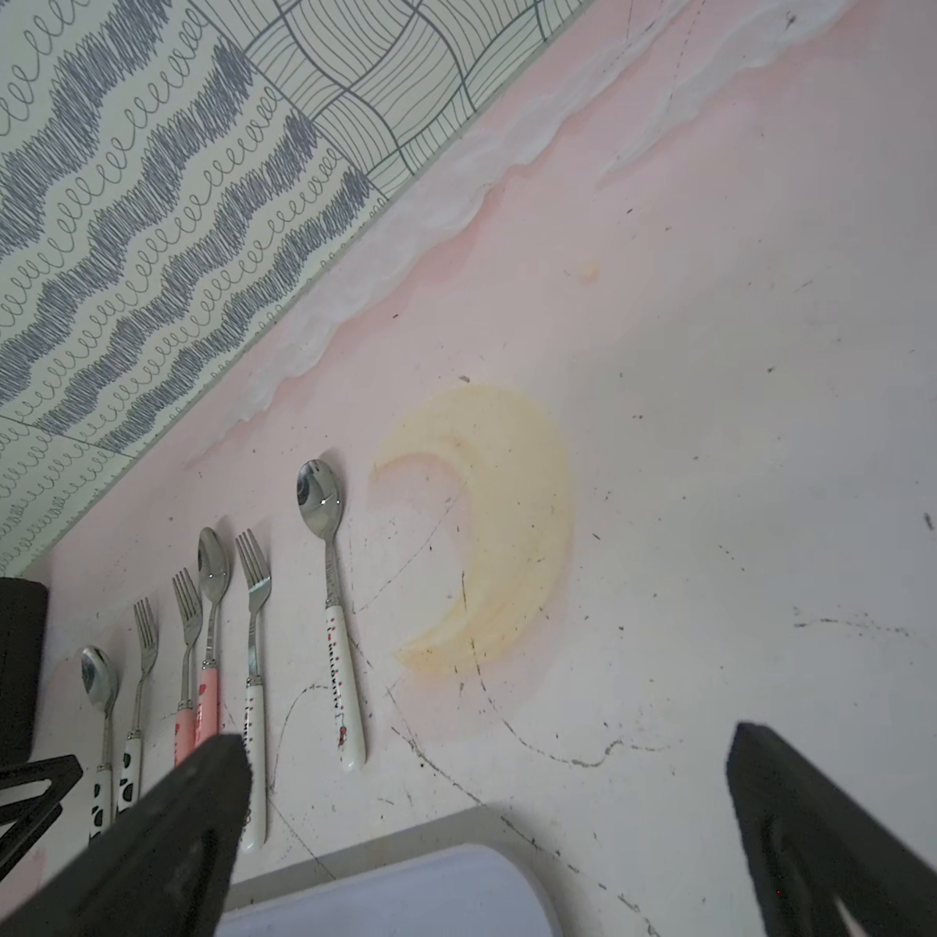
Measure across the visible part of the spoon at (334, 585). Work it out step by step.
Real span ≈ 17.3 cm
Endpoints: (314, 459), (363, 763)
Span in pixels = √((363 - 314)² + (763 - 459)²) = 308 px
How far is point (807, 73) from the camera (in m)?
0.250
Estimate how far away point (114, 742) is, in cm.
42.3
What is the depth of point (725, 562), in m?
0.204
